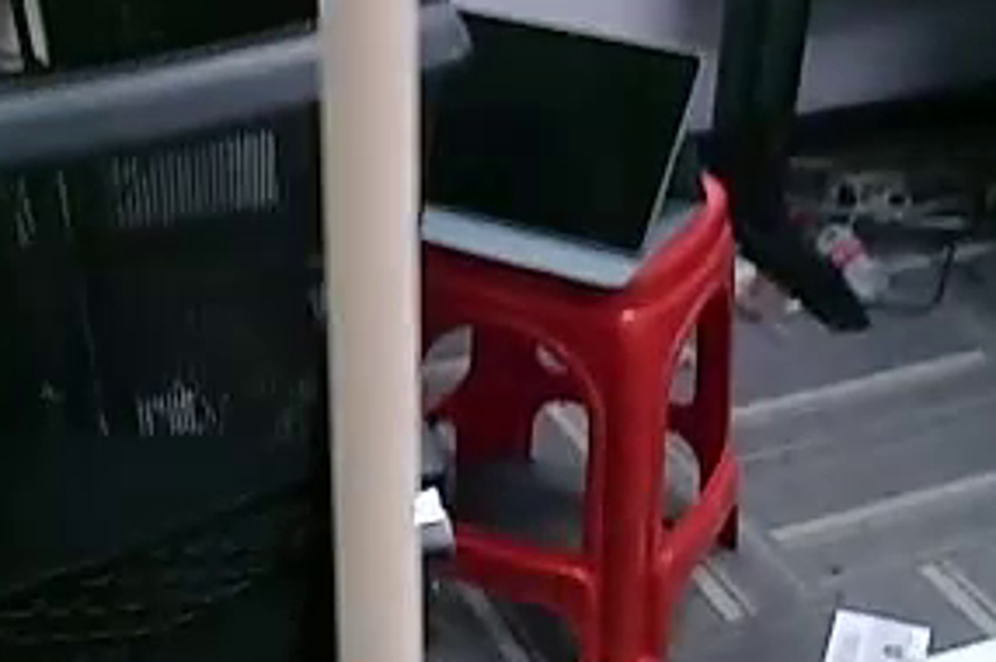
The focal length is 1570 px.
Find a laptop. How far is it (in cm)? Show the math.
Pixel: (562, 127)
Edges: (543, 270), (587, 37)
Size in the image = √((587 - 543)² + (270 - 37)²) = 237 px
True size ≈ 20.3 cm
Distance = focal length · true size / size in the image = 1570 · 20.3 / 237 = 134.5 cm
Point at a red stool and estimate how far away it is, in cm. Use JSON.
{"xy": [614, 339], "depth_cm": 135.3}
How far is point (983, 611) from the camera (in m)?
1.702
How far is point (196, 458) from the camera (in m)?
0.656
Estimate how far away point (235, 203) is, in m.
0.565
